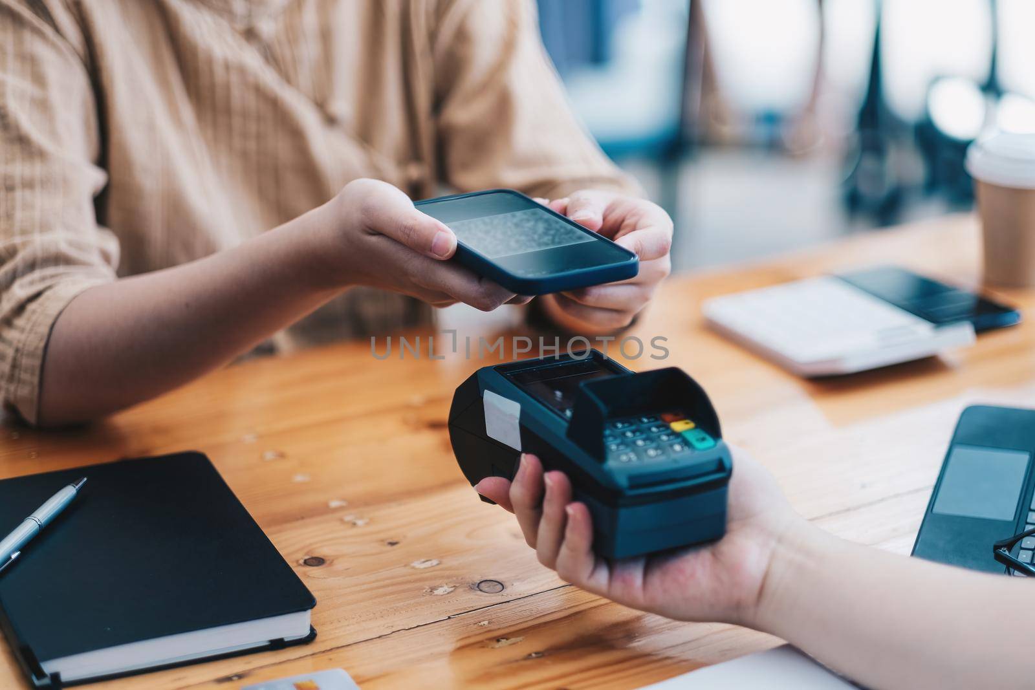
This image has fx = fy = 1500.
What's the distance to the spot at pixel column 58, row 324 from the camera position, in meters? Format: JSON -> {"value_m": 1.011}
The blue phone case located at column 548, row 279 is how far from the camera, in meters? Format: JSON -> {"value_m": 0.826}
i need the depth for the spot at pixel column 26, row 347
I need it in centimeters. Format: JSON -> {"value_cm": 101.9}
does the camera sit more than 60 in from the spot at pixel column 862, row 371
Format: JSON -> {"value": false}
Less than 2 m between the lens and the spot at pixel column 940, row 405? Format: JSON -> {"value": true}
